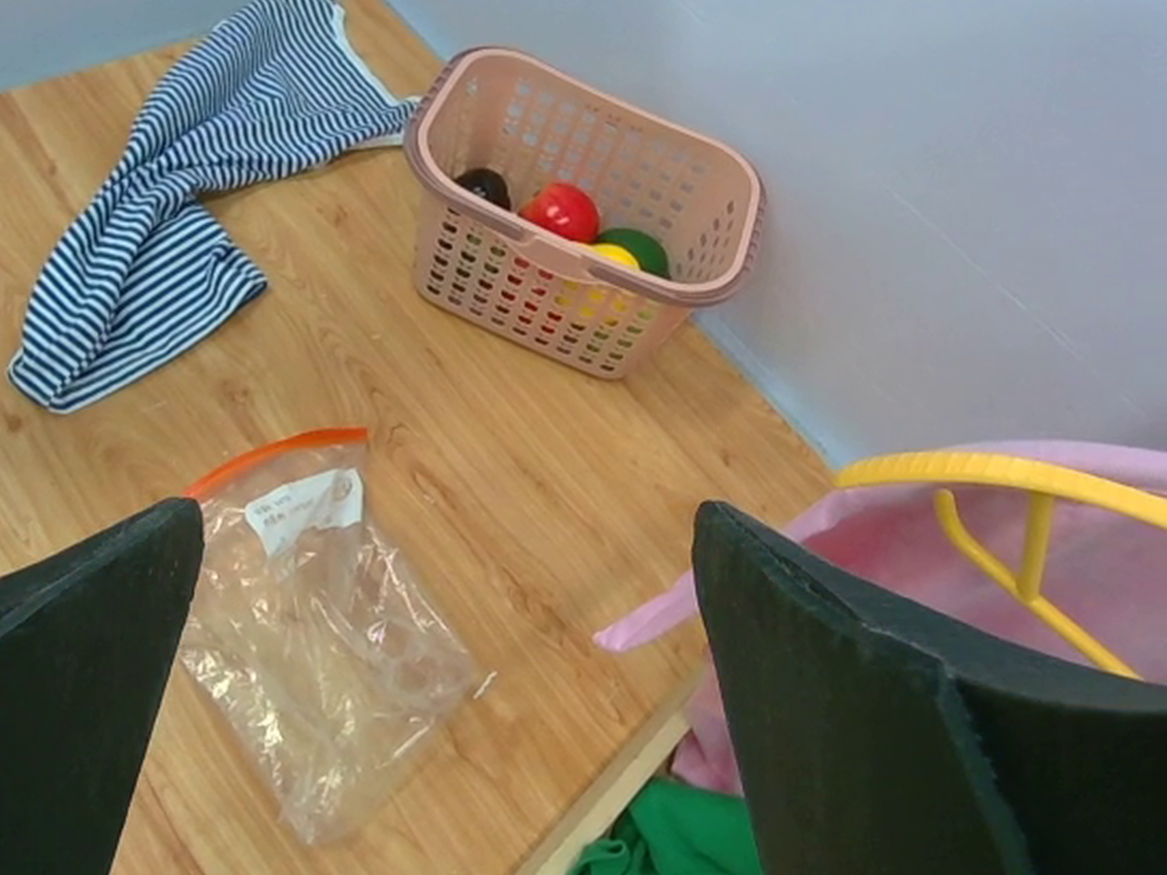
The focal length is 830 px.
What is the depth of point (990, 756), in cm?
6.5
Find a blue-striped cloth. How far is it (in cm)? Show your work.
Pixel: (167, 227)
Endpoints: (127, 149), (266, 278)
Span in pixels = √((266 - 127)² + (278 - 149)²) = 190 px
True span ≈ 17.3 cm
Depth = focal length · true span / span in pixels = 830 · 17.3 / 190 = 75.6 cm
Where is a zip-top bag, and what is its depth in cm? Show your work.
Pixel: (327, 641)
Endpoints: (230, 462), (391, 787)
Span in pixels = √((391 - 230)² + (787 - 462)²) = 363 px
True span ≈ 27.4 cm
Depth = focal length · true span / span in pixels = 830 · 27.4 / 363 = 62.7 cm
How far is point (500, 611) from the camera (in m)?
0.661
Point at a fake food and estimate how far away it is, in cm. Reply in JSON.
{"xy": [555, 208], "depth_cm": 78.5}
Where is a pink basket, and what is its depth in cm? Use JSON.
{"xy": [530, 301], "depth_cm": 72.4}
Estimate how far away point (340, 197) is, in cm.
83.7
